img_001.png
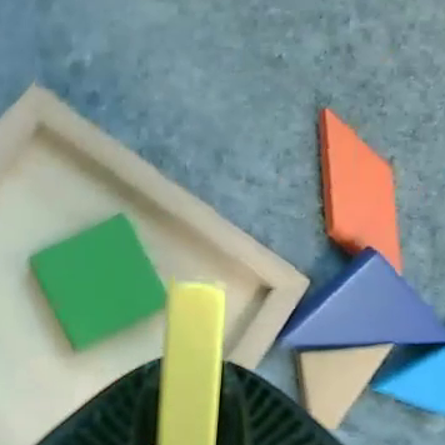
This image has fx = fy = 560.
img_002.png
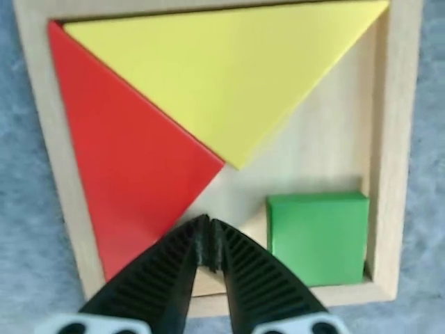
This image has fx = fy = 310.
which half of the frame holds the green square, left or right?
right

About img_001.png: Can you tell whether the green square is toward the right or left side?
left

